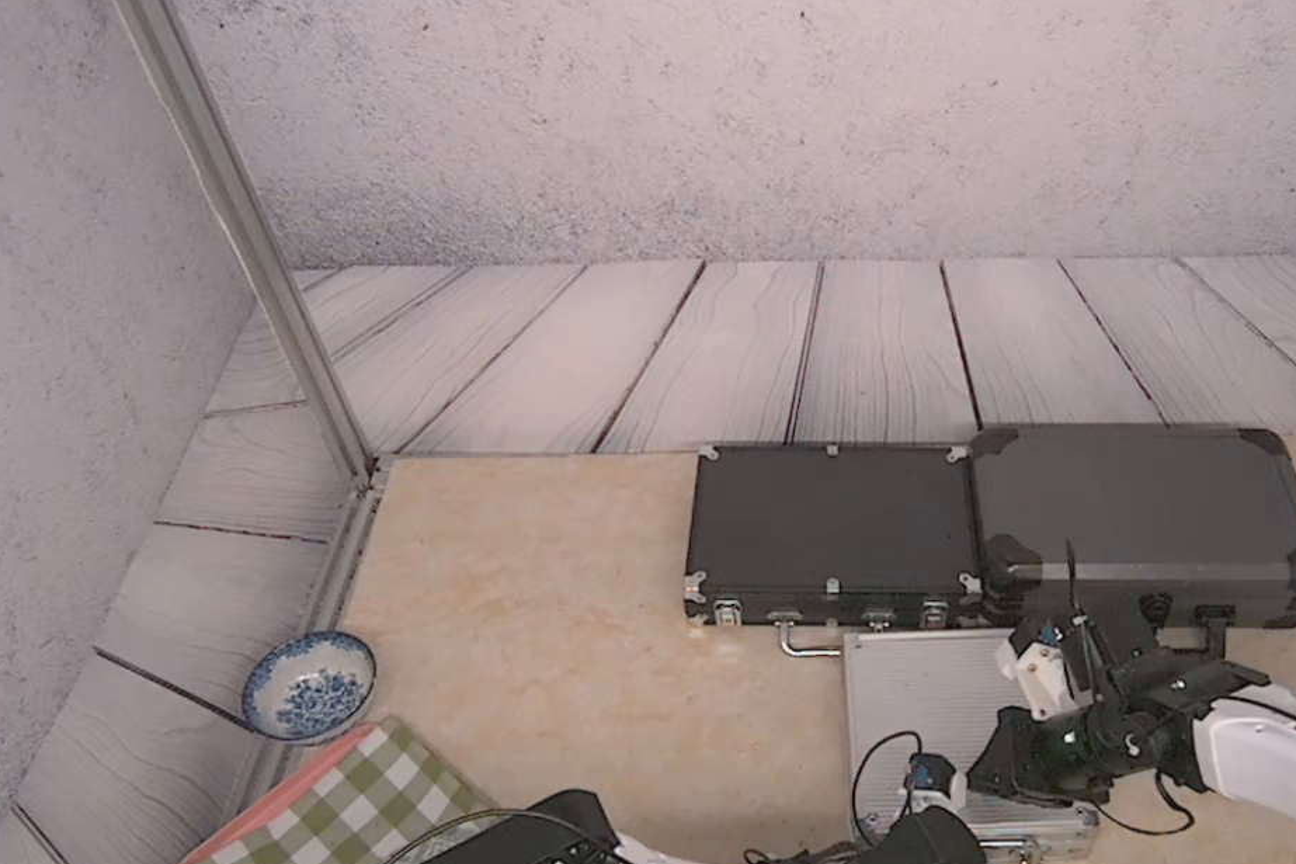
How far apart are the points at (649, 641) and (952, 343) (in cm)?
45.7
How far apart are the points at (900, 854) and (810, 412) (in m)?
0.641
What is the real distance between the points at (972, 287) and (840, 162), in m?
0.199
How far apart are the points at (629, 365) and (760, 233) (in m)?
0.223
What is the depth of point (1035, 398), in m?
1.215
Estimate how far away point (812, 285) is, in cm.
110.5
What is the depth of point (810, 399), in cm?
121.1
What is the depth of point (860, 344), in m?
1.161
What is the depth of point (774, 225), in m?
1.054
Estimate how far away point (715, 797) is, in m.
0.959
